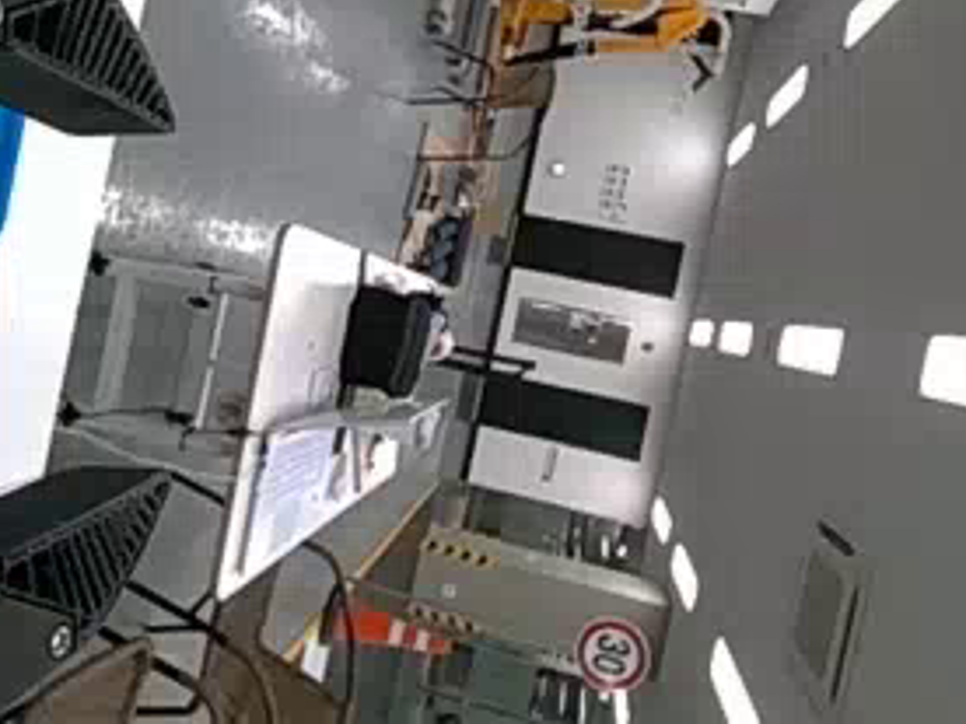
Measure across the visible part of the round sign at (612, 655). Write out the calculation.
Real span ~ 44.8 cm
Opposite edges: (579, 655), (649, 655)
Span in the image = 649 - 579 = 70 px
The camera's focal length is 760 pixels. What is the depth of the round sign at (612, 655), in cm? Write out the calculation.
Depth = focal length * real span / span in the image = 760 * 44.8 / 70 = 486.4 cm
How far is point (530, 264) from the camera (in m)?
9.435
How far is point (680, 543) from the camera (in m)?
7.392
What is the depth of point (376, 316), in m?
1.531
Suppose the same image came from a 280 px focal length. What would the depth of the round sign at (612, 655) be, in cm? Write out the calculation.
Depth = focal length * real span / span in the image = 280 * 44.8 / 70 = 179.2 cm
